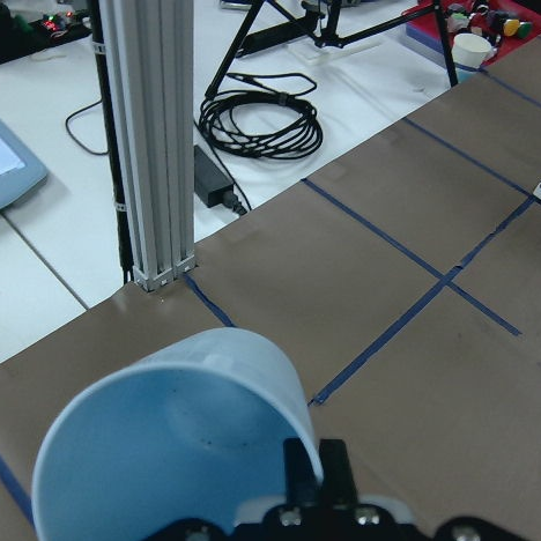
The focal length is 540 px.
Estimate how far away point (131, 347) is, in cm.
54.6
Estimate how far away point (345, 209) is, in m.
0.72
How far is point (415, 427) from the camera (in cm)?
53.2
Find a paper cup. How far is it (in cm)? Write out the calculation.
Position in the image: (471, 49)
Edge pixels: (456, 68), (478, 35)
Size in the image = √((478 − 456)² + (68 − 35)²) = 40 px
Physical size ≈ 8.1 cm
Depth = focal length × physical size / size in the image = 540 × 8.1 / 40 = 109.3 cm
